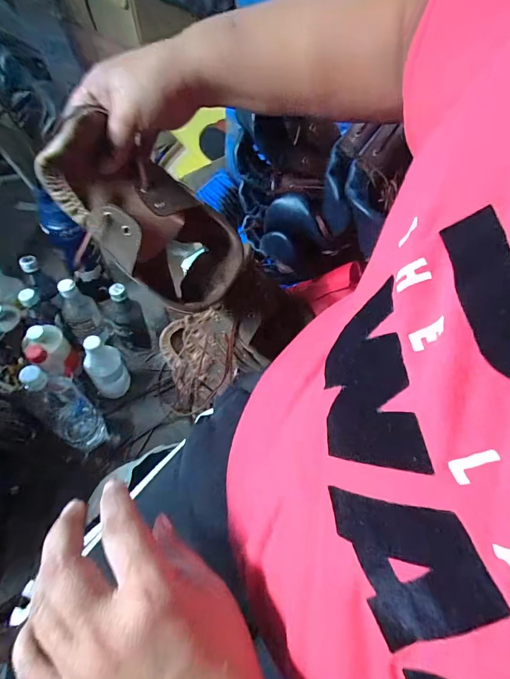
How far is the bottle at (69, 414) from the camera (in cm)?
66.7
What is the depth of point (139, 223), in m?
0.330
